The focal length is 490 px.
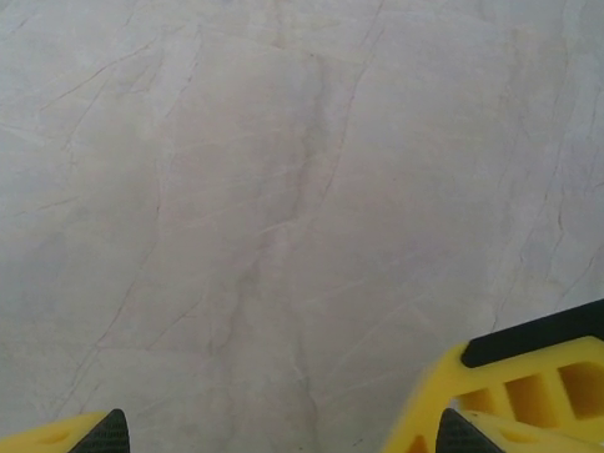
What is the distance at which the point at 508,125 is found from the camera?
275mm

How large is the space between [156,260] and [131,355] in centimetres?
3.6

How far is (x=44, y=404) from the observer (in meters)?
0.154

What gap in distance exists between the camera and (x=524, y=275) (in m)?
0.241

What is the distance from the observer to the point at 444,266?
0.227m

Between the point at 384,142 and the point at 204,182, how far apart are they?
92 millimetres

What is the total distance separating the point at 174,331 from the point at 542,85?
25.4 centimetres

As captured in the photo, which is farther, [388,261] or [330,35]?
[330,35]

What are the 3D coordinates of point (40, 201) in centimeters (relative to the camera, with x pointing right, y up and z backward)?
(-9.7, 0.9, -17.8)

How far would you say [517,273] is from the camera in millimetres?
240

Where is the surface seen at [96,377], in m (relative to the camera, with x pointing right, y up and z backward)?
(-0.071, -0.052, -0.162)

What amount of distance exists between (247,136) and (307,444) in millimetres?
130

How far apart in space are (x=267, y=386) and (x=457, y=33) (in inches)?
8.89

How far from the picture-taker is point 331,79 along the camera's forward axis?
0.245 m

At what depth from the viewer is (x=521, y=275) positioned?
24.0 centimetres

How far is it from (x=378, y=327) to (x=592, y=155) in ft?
0.586

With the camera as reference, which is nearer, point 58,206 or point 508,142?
point 58,206

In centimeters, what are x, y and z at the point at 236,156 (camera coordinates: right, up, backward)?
(-2.8, 3.0, -21.2)

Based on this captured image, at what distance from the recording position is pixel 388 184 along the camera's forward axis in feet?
0.766

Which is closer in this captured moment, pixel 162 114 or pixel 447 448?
pixel 447 448

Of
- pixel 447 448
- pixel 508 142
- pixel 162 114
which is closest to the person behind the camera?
pixel 447 448

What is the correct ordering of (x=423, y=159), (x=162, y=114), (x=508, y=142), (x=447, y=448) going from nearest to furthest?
1. (x=447, y=448)
2. (x=162, y=114)
3. (x=423, y=159)
4. (x=508, y=142)

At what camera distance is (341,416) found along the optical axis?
0.610ft
